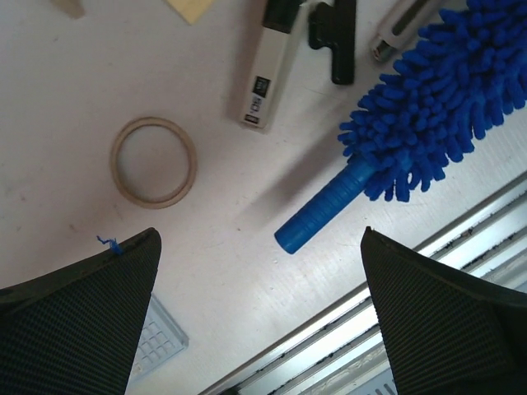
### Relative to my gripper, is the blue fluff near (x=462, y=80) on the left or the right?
right

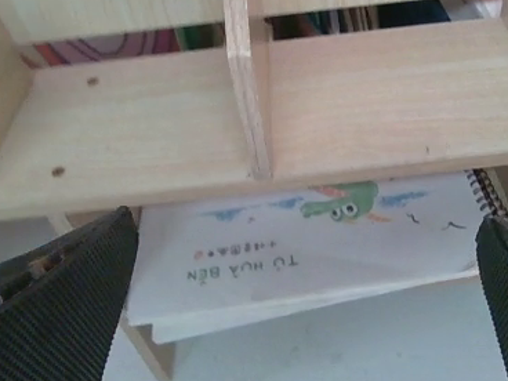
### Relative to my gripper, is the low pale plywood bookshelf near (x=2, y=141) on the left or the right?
left

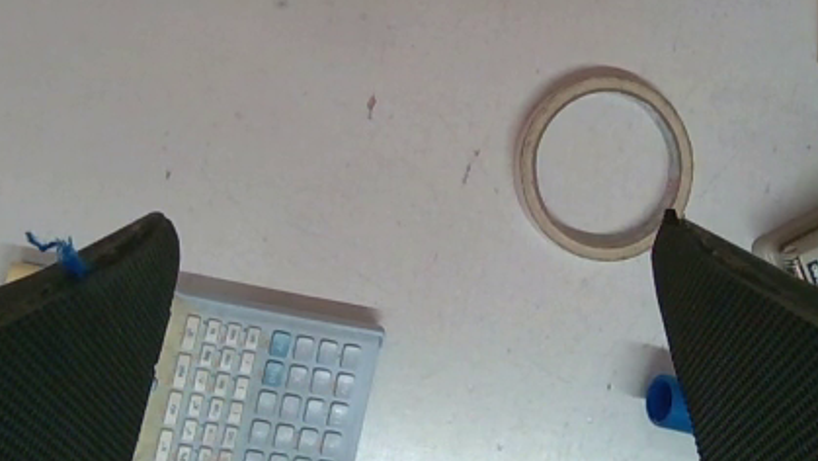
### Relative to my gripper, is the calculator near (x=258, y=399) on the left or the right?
left

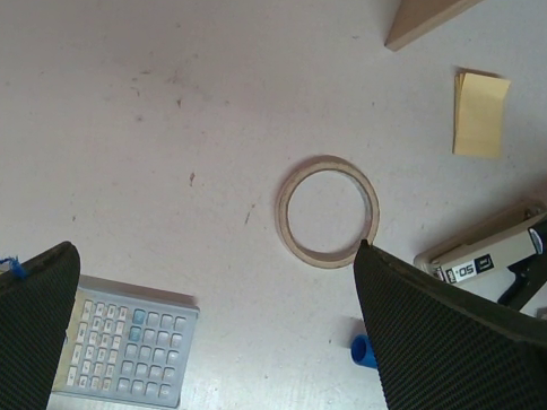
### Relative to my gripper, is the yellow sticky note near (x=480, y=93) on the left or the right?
right

